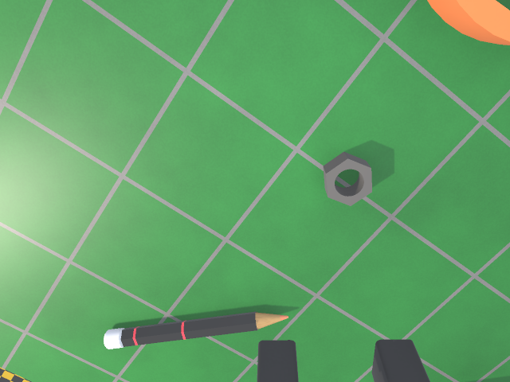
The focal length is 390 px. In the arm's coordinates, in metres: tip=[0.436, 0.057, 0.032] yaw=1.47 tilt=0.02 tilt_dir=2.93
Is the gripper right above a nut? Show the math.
Nut: at (354, 189)
Going straight down, the gripper lands at: (306, 215)
Error right in the picture ≈ 0.020 m
Error up in the picture ≈ 0.015 m
Picture right, in the arm's axes = (cos(yaw), sin(yaw)) = (cos(1.47), sin(1.47)) = (0.101, 0.995)
Picture up, in the arm's axes = (-sin(yaw), cos(yaw)) = (-0.995, 0.101)
Move = error right · picture right + error up · picture up = 0.020 · (0.101, 0.995) + 0.015 · (-0.995, 0.101) = (-0.013, 0.021) m
New position = tip + move = (0.436, 0.057) + (-0.013, 0.021) = (0.423, 0.078) m
Distance to move = √((-0.013)² + 0.021²) = 0.025 m
Lined up (within 0.02 m)? 0.025 ≥ 0.02, so no
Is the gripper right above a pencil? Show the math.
Pencil: at (189, 329)
Going straight down, the gripper lands at: (306, 215)
Error right in the picture ≈ -0.060 m
Error up in the picture ≈ -0.060 m
Picture right, in the arm's axes = (cos(yaw), sin(yaw)) = (cos(1.47), sin(1.47)) = (0.101, 0.995)
Picture up, in the arm's axes = (-sin(yaw), cos(yaw)) = (-0.995, 0.101)
Move = error right · picture right + error up · picture up = -0.060 · (0.101, 0.995) + (-0.060) · (-0.995, 0.101) = (0.054, -0.066) m
New position = tip + move = (0.436, 0.057) + (0.054, -0.066) = (0.490, -0.009) m
Distance to move = √(0.054² + (-0.066)²) = 0.085 m
Lined up (within 0.02 m)? 0.085 ≥ 0.02, so no
